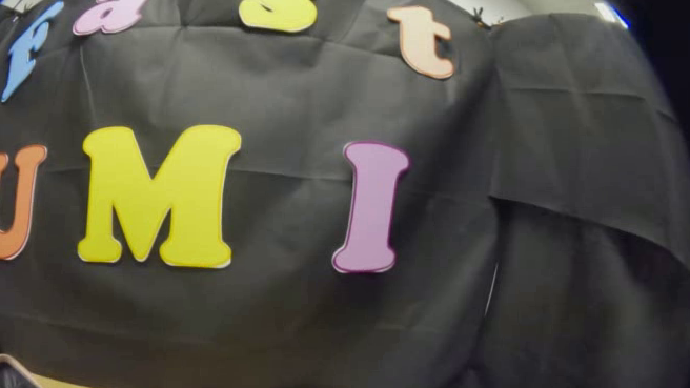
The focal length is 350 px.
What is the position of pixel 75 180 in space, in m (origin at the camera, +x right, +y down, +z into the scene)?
(-0.552, -0.085, 0.574)

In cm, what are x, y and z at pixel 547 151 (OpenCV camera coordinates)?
(56.2, -18.1, 85.6)

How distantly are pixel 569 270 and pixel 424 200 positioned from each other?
456mm

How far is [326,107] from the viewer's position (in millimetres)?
762

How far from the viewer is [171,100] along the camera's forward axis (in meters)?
0.66

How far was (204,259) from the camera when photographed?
0.65m

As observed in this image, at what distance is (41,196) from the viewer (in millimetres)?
549

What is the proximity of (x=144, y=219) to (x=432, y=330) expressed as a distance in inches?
30.92

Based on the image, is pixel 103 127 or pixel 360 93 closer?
pixel 103 127

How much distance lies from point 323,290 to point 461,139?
59.7 centimetres

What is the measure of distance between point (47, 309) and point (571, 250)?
132.6cm

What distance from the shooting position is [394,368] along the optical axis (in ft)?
2.67

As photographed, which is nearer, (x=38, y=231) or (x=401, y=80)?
(x=38, y=231)

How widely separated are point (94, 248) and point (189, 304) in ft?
0.83

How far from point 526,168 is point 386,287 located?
56.2 centimetres

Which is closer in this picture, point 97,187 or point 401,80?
point 97,187

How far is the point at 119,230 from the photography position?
60.1cm

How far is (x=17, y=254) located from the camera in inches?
20.28

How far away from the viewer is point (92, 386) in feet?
1.75

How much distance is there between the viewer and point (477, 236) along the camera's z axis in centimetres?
94.6

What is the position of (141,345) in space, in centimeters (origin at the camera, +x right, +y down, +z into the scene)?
(-44.7, 34.9, 58.8)
